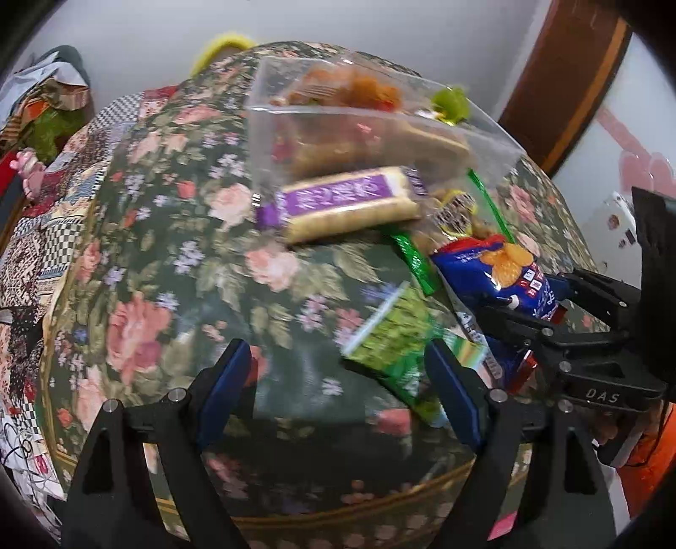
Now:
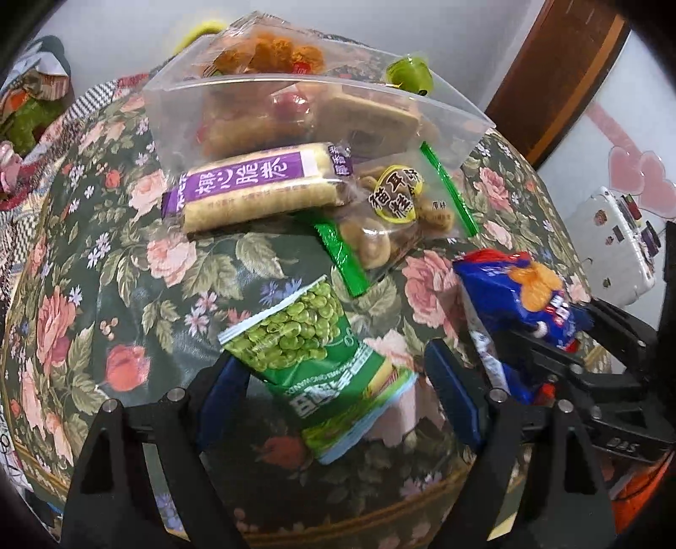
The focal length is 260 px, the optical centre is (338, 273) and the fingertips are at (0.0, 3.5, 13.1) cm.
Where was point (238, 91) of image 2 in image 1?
[327, 120]
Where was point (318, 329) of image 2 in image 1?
[415, 326]
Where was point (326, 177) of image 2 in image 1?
[409, 196]
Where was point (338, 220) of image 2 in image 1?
[410, 232]
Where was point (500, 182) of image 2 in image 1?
[526, 198]
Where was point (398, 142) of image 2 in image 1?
[451, 169]
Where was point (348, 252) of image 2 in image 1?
[421, 259]
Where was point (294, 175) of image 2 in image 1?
[385, 195]
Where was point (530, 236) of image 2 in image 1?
[553, 244]
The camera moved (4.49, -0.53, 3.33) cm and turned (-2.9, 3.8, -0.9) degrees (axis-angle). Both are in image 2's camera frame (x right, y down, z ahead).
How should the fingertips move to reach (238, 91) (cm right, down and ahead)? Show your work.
In image 1: (327, 120)
Lens distortion: too large to triangulate
Depth by eye ~ 11.2 cm
Right of the camera ~ -5.6 cm
Down from the camera ~ -10.3 cm
From the fingertips = (right, down, depth) - fingertips = (-5.6, -10.3, 11.2) - (0.0, 3.5, 13.1) = (-5.6, -13.8, -1.9) cm
Would the fingertips close on that exact spot? no
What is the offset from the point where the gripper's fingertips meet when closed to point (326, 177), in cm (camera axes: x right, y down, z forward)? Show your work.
In image 1: (409, 196)
Lens distortion: too large to triangulate
Depth by eye ~ 13.6 cm
Right of the camera ~ -0.7 cm
Down from the camera ~ -5.3 cm
From the fingertips = (right, down, depth) - fingertips = (-0.7, -5.3, 13.6) - (0.0, 3.5, 13.1) = (-0.7, -8.8, 0.5) cm
Would the fingertips close on that exact spot? no
